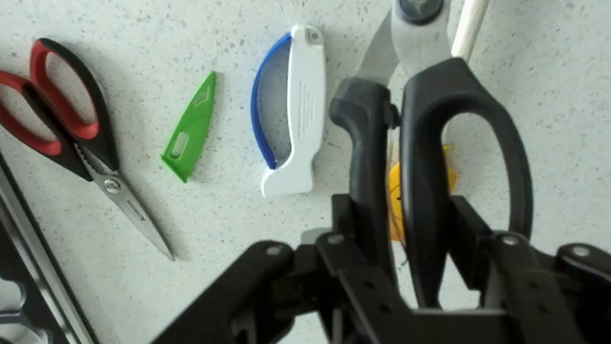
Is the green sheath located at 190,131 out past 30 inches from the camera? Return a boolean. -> false
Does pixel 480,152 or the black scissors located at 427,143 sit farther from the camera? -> pixel 480,152
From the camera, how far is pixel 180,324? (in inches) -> 3.5
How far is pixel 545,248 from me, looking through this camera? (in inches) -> 15.0
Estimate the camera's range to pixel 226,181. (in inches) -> 14.5
